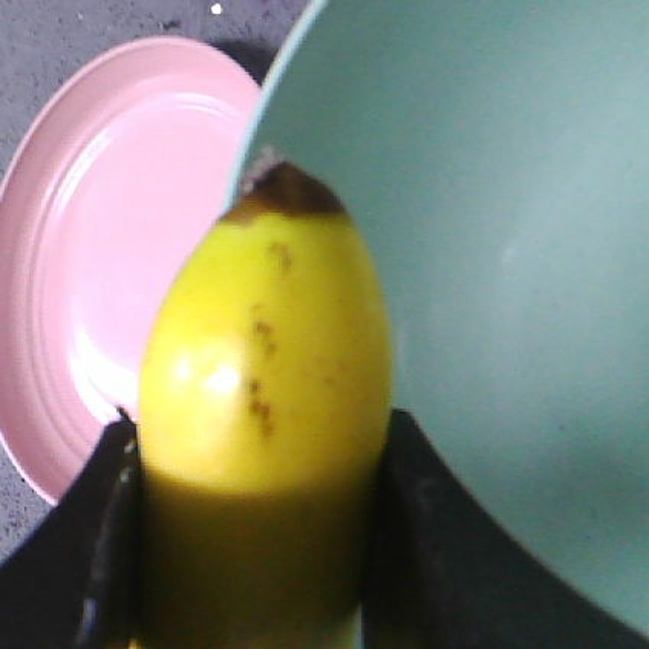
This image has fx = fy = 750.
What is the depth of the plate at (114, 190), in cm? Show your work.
Physical size: about 19.8 cm
Edges: (4, 444), (180, 38)
Size in the image = sqrt((180 - 4)^2 + (444 - 38)^2) = 443 px
Distance = focal length * physical size / size in the image = 750 * 19.8 / 443 = 33.5 cm
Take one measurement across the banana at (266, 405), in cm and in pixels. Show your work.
Physical size: about 3.2 cm
Edges: (140, 405), (389, 405)
Size in the image = 389 - 140 = 249 px
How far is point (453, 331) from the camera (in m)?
0.21
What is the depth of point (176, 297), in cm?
9.7
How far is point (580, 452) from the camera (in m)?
0.20
